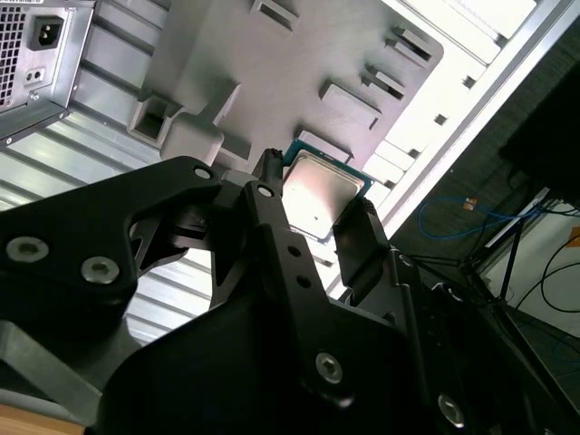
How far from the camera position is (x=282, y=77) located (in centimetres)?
31.6

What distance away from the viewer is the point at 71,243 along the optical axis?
0.067 m

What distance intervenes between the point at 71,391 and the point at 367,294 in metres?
0.088

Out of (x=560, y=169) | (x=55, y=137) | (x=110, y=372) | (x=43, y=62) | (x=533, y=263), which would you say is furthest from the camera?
(x=533, y=263)

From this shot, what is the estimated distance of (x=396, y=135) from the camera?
0.351 metres

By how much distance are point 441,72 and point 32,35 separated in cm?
32.9

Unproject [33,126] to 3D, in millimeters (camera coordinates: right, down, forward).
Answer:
(-205, -71, 284)

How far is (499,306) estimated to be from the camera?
111.6 centimetres

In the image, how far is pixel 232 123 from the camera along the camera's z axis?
336mm

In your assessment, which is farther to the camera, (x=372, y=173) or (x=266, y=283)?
(x=372, y=173)

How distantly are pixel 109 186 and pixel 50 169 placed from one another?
0.348 meters

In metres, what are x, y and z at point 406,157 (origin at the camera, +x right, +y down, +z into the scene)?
(0.119, -0.059, 0.363)

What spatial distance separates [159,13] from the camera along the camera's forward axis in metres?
0.296

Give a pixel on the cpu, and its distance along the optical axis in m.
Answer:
(317, 192), 0.144 m

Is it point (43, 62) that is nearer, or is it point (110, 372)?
point (110, 372)

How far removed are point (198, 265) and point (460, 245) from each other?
129.2 centimetres

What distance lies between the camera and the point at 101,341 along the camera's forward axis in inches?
2.56

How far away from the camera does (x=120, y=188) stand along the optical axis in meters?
0.086
